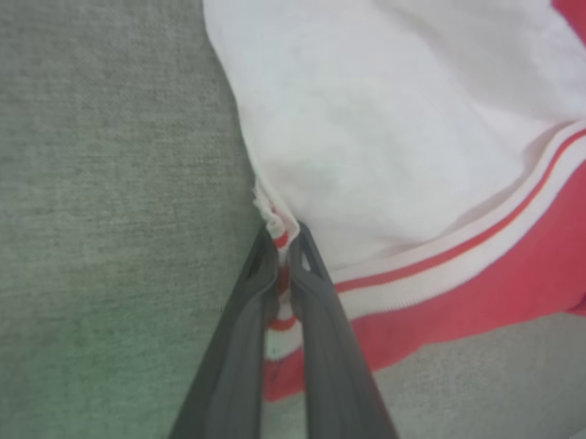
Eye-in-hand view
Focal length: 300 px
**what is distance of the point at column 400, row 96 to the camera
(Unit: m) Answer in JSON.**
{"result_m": 0.100}

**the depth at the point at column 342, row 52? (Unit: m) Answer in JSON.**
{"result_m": 0.093}

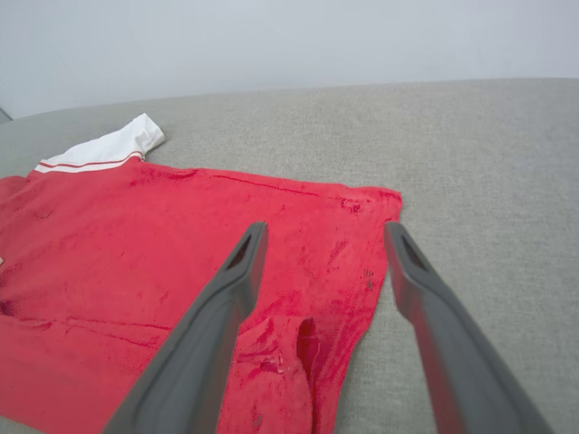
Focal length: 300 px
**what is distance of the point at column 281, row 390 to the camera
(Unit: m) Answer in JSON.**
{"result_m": 0.166}

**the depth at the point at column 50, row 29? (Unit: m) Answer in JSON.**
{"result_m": 0.628}

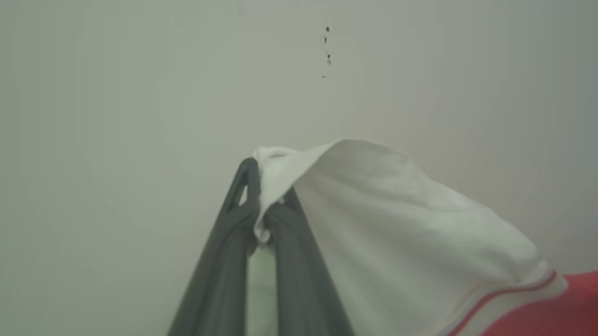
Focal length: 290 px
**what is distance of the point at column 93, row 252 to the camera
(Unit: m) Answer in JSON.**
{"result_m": 0.261}

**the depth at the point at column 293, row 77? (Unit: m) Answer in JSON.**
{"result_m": 0.379}

